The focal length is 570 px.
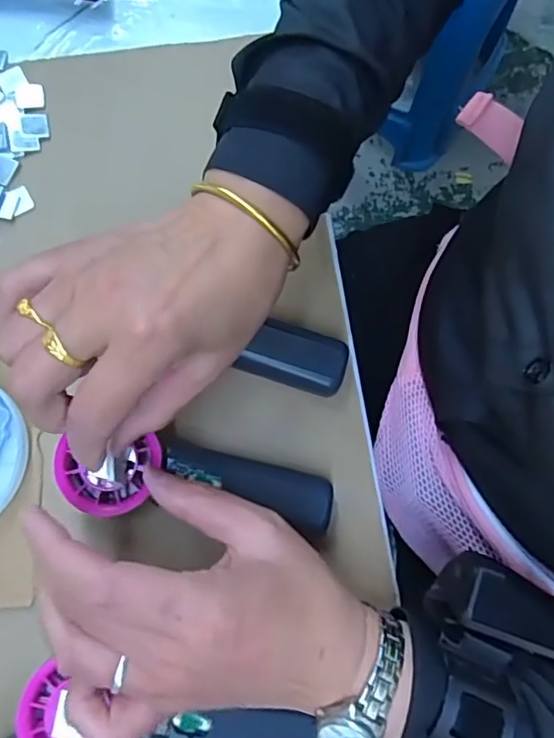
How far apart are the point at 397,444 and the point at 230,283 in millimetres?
221

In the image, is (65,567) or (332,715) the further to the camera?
(332,715)

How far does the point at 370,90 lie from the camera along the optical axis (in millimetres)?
266

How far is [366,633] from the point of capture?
27.9 centimetres

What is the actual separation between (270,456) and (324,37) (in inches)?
9.77

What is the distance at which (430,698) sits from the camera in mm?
276

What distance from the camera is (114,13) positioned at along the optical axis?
0.424m

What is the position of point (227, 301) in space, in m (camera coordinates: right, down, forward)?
(-0.022, -0.030, 0.245)

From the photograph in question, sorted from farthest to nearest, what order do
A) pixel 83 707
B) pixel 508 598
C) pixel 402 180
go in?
pixel 402 180 > pixel 508 598 > pixel 83 707

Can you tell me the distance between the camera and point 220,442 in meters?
0.372

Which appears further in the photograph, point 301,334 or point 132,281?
point 301,334

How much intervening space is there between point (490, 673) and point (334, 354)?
175 millimetres

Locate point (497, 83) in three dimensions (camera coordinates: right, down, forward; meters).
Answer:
(0.484, -0.637, 1.227)

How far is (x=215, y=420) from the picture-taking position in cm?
37.2

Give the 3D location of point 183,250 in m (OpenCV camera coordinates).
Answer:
(-0.041, -0.052, 0.239)

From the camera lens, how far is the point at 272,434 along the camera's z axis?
0.381 m

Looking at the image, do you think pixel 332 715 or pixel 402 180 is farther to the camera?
pixel 402 180

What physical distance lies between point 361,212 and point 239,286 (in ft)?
3.310

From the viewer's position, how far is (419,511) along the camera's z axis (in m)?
0.403

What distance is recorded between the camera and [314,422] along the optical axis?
0.387m

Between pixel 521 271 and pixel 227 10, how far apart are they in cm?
34.1

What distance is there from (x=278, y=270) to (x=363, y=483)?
0.583 ft

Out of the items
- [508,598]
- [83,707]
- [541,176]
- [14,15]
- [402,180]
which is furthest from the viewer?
[402,180]
